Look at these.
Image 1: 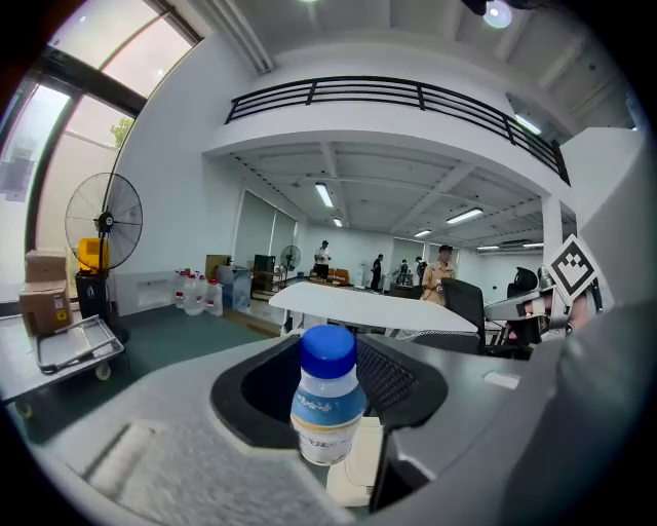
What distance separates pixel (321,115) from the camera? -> About 1.43 meters
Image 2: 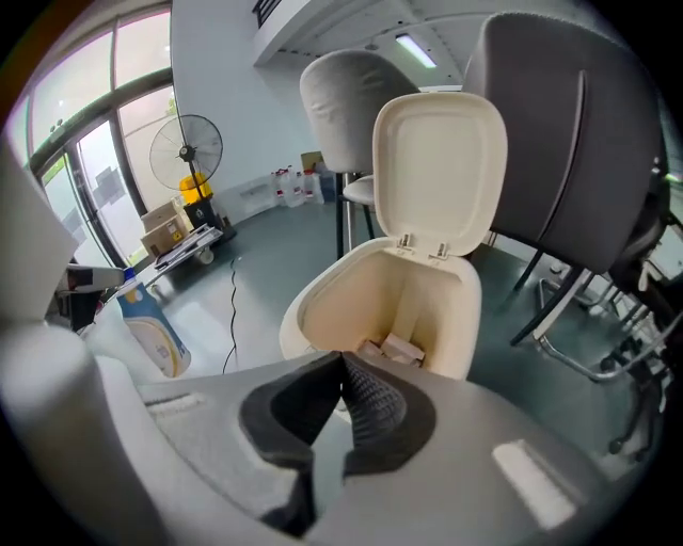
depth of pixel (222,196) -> About 1.87 meters
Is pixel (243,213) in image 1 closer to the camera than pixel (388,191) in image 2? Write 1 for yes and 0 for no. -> 0
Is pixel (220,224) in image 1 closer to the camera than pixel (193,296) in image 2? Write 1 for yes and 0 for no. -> 0
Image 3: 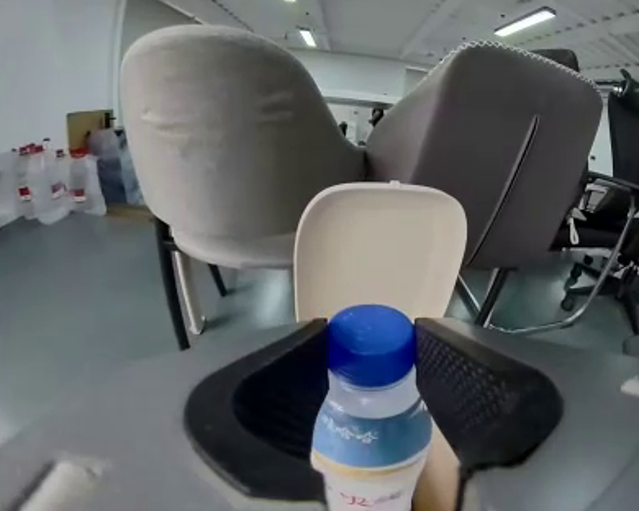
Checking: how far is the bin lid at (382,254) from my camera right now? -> About 0.27 meters
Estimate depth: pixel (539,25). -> About 1.75 meters
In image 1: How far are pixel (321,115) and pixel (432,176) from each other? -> About 2.10 meters
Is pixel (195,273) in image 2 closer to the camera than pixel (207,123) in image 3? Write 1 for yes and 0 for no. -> 0
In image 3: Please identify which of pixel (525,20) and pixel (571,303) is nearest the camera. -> Pixel (571,303)
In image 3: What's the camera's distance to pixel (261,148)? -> About 0.27 meters
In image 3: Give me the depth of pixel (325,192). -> About 0.22 meters
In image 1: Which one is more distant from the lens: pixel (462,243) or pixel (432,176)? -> Pixel (462,243)
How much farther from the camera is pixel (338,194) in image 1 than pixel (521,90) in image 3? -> 3.57 meters
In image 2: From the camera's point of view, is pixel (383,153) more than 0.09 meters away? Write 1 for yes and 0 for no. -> 1
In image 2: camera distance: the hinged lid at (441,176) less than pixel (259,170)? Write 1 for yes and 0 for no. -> 1
